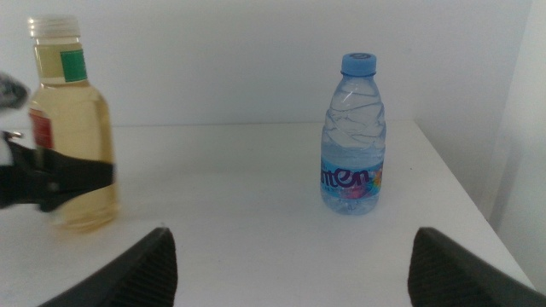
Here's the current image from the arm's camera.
Measured against the claw, the bottle near x=355, y=128 lies right.
To be level with the bottle near x=355, y=128, the gripper must still advance 25.0 centimetres.
